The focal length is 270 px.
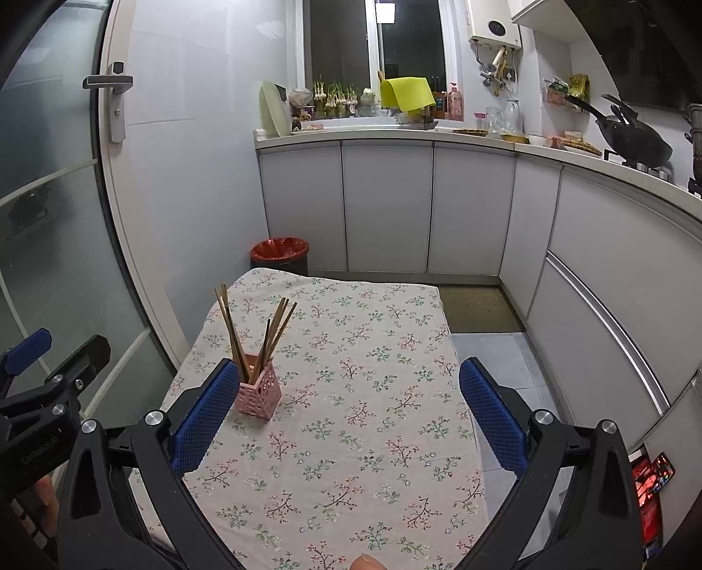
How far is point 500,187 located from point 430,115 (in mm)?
632

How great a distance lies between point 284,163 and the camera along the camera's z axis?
114.2cm

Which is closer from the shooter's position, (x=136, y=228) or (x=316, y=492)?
(x=316, y=492)

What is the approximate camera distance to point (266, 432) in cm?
41.3

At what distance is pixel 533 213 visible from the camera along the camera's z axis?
0.890m

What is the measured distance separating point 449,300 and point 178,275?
1168 mm

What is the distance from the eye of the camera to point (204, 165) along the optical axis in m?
0.771

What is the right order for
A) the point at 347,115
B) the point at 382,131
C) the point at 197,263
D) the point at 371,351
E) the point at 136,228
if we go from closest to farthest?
the point at 136,228, the point at 371,351, the point at 197,263, the point at 382,131, the point at 347,115

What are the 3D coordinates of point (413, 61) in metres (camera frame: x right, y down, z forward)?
(0.422, -1.518, 1.311)

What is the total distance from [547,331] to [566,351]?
148 mm

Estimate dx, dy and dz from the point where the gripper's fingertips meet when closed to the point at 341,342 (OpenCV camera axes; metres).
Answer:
(-0.023, 0.092, 0.487)

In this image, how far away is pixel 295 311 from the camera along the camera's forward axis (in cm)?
72.0

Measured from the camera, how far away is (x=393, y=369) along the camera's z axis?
53.9 cm

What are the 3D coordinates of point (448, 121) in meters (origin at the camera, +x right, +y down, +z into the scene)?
(0.605, -1.032, 1.381)

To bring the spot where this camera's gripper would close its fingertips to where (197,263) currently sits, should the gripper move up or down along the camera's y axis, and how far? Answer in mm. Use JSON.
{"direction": "up", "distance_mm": 113}

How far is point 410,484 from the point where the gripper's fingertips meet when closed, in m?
0.335

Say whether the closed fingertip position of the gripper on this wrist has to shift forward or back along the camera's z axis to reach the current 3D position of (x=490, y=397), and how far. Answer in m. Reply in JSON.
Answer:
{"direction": "back", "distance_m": 0.046}

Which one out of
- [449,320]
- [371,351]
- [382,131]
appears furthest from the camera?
[449,320]

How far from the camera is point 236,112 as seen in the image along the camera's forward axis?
0.884 m

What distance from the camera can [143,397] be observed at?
1.404 feet

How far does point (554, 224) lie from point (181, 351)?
1.213 meters

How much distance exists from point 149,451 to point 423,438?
1.436 ft

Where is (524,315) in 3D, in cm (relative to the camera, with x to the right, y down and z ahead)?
(74.8, 12.6, 98.9)

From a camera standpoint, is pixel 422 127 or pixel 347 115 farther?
pixel 347 115

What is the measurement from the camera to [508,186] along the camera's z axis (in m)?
1.048

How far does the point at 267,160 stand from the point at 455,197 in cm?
89.2

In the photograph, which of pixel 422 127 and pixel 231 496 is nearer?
pixel 231 496
